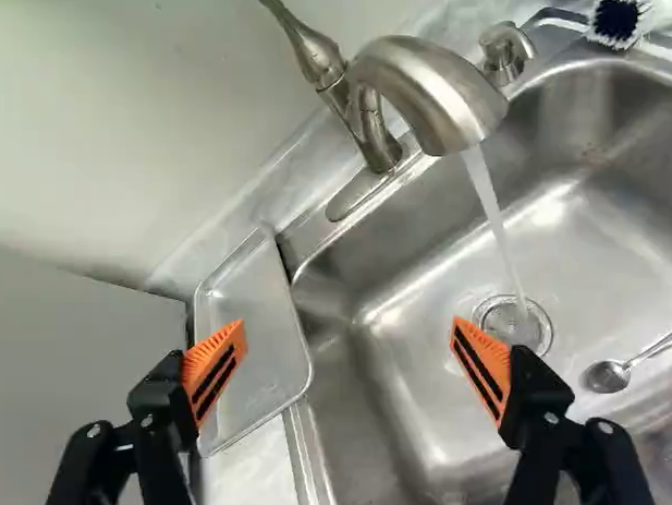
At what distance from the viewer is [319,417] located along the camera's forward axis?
0.326 m

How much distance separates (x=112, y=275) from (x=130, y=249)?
81mm

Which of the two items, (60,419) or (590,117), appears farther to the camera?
(590,117)

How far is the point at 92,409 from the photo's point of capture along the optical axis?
33.3cm

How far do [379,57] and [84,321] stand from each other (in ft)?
1.704

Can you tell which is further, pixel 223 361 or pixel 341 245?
pixel 341 245

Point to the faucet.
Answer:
(423, 84)

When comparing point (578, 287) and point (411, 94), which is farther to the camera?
point (578, 287)

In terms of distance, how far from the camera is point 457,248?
491 millimetres

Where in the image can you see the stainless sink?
[412, 364]

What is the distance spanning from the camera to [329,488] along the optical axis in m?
0.278

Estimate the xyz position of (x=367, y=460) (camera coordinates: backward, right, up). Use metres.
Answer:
(-0.345, 0.044, -0.290)

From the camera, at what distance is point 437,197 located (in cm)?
42.2

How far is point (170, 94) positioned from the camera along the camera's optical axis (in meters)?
0.357

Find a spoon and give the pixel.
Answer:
(610, 374)

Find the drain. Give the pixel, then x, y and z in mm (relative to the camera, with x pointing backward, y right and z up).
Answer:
(512, 323), at (-420, 297, -120)

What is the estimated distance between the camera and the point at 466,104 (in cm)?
14.6

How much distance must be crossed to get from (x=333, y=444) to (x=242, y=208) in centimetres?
39.7

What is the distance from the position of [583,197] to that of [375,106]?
1.283ft

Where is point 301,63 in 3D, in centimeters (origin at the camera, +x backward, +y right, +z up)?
(-29.0, -3.7, 20.3)

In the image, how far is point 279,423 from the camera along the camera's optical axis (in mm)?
345
